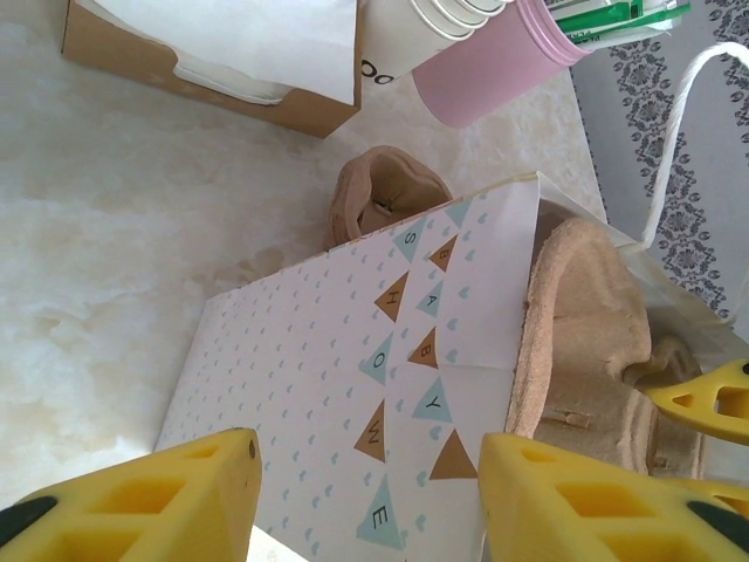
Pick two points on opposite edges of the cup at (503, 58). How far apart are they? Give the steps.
Real size ≈ 15.1 cm
Opposite edges: (429, 108), (555, 24)
Size in the image = √((555 − 429)² + (108 − 24)²) = 151 px
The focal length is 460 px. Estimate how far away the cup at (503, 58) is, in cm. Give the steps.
Distance from the camera = focal length × real size ÷ size in the image = 460 × 15.1 ÷ 151 = 46.0 cm
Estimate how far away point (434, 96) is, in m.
0.501
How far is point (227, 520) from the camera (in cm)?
7.5
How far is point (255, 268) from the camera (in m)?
0.361
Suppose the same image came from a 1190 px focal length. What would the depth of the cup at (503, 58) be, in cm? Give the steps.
Distance from the camera = focal length × real size ÷ size in the image = 1190 × 15.1 ÷ 151 = 119.0 cm
